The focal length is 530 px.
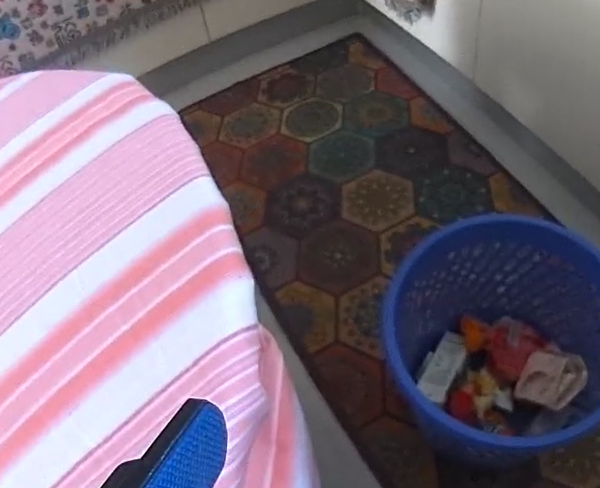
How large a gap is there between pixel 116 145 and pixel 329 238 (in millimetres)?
526

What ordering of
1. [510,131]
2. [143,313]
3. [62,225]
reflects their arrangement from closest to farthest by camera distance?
[143,313], [62,225], [510,131]

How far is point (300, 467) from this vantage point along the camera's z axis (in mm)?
309

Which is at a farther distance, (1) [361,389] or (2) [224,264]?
(1) [361,389]

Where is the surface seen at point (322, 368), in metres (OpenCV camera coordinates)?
(0.028, 0.175, 0.734)

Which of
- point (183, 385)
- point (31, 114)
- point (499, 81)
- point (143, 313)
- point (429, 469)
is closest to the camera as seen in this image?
point (183, 385)

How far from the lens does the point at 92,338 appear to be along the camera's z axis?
10.82 inches

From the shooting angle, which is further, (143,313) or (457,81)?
(457,81)

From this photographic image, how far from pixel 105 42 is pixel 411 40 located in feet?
2.089

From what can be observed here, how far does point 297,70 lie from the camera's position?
1.144 meters

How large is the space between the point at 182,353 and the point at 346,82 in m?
0.934

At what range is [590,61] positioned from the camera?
58.8cm

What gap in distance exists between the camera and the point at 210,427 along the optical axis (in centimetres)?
11.2

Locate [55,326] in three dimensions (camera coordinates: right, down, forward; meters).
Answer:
(-0.146, 0.045, 0.285)

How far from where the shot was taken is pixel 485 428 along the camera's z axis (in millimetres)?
599

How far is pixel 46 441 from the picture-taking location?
243 millimetres

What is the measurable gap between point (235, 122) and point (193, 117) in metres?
0.108

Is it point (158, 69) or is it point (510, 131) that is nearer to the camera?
point (510, 131)

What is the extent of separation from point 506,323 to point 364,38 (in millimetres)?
817

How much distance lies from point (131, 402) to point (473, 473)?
0.522 metres

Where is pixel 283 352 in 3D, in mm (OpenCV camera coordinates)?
(-27, 156, 760)

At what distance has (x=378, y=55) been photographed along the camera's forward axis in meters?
1.134

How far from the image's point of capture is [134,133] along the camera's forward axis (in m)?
0.374
